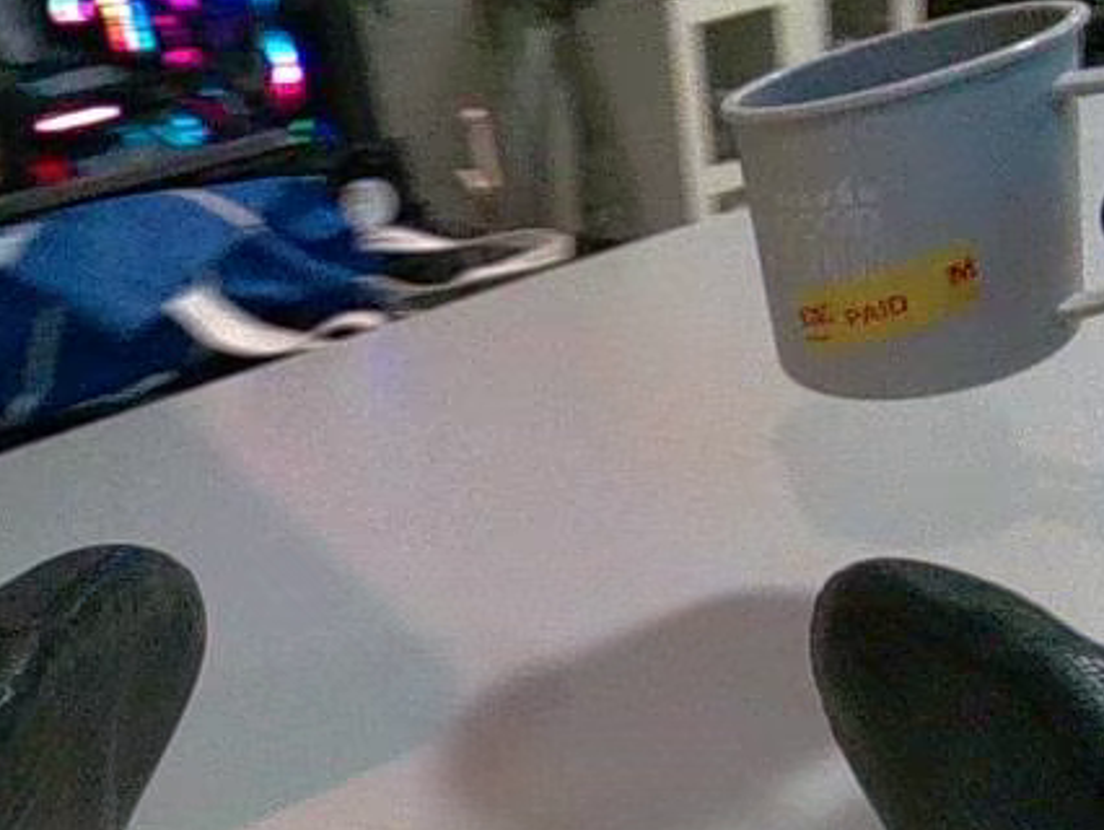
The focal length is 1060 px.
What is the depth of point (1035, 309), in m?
0.267
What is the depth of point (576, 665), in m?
0.317
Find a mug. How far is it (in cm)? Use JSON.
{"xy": [916, 198], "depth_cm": 25.6}
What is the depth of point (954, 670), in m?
0.082
